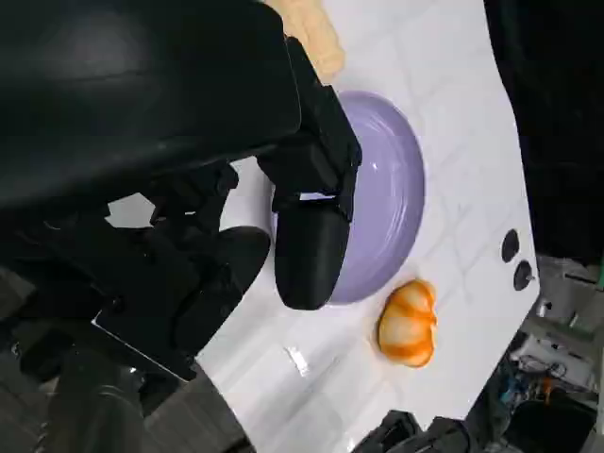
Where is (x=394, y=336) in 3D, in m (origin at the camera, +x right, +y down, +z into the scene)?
(0.100, 0.124, 0.423)

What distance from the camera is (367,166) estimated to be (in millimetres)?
382

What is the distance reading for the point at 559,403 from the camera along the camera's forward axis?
2.15m

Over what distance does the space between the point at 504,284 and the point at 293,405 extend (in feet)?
1.49

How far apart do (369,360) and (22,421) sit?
82.6 cm

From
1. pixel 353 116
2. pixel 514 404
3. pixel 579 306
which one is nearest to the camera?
pixel 353 116

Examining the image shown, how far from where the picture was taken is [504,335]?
676 millimetres

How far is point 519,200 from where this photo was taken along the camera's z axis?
24.75 inches

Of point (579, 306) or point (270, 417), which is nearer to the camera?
point (270, 417)

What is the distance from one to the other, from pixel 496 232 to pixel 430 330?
250 millimetres

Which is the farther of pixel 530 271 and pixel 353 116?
pixel 530 271

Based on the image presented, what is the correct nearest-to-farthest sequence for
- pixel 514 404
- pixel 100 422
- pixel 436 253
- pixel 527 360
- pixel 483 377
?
1. pixel 100 422
2. pixel 436 253
3. pixel 483 377
4. pixel 514 404
5. pixel 527 360

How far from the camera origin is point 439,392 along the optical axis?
55.8 cm

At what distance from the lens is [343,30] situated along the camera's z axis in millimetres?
342

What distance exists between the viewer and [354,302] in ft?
1.21

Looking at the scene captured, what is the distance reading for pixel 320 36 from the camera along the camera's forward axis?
26.7 cm

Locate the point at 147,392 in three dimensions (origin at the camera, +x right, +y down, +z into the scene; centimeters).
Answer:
(-37.8, 39.2, 87.6)

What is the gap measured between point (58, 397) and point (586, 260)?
1086 millimetres

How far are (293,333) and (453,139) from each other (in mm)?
318

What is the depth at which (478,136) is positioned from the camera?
1.686 ft

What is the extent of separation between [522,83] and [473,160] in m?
0.40

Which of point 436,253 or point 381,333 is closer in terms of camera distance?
point 381,333

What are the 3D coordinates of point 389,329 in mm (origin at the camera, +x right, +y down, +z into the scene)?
(94, 117, 426)
